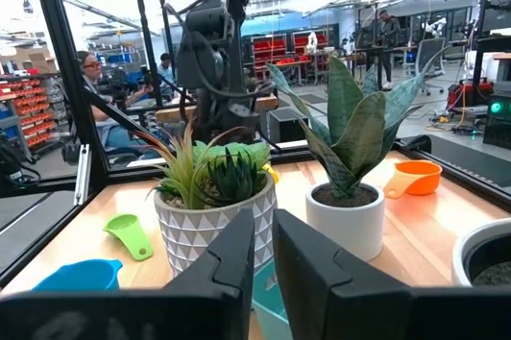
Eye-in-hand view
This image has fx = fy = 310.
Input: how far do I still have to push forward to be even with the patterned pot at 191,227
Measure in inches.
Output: 6.1 inches
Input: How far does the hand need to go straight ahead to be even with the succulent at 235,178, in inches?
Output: 6.8 inches
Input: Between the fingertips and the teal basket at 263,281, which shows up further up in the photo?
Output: The fingertips
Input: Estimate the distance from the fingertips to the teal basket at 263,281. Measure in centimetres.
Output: 19.0 centimetres
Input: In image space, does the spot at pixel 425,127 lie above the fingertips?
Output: Yes
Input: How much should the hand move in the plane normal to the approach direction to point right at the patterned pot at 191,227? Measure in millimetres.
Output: 54 millimetres left, 91 millimetres down
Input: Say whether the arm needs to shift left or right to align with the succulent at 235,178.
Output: Left
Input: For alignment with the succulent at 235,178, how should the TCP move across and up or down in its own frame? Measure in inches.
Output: 0.5 inches left, 2.0 inches down
